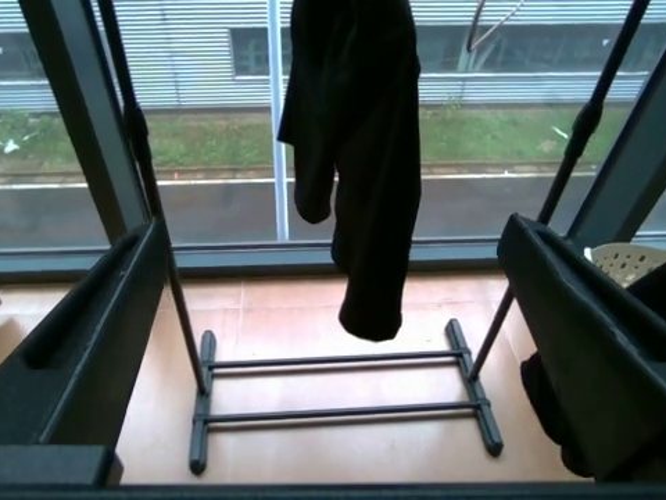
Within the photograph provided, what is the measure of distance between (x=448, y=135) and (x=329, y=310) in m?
0.668

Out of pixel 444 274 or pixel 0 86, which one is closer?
pixel 0 86

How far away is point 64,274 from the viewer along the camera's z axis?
1603mm

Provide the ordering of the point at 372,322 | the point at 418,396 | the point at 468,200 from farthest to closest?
the point at 468,200 → the point at 418,396 → the point at 372,322

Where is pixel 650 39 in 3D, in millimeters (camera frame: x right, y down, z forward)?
(826, -550, 1229)

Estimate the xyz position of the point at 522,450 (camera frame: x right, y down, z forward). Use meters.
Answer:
(0.484, 0.514, 1.188)

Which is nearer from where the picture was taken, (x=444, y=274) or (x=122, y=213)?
(x=122, y=213)

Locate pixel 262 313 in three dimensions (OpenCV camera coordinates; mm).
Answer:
(-235, 209, 1502)

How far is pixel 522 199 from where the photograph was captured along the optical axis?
1601 mm

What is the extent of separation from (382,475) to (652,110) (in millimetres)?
1243

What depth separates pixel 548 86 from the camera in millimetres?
1307

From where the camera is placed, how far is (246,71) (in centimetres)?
122.3

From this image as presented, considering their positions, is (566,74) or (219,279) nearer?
(566,74)

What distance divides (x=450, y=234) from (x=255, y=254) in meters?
0.716

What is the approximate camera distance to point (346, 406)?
1.270 metres

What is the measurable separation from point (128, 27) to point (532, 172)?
127.4 cm

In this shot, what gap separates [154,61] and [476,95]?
893mm

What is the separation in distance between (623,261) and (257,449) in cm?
111.7

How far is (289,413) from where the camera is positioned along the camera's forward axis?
1.226 metres

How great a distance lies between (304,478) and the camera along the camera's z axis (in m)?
1.107

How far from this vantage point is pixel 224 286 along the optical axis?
5.194 feet

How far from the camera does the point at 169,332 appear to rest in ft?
4.715

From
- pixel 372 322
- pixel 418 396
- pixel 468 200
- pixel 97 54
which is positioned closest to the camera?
pixel 372 322
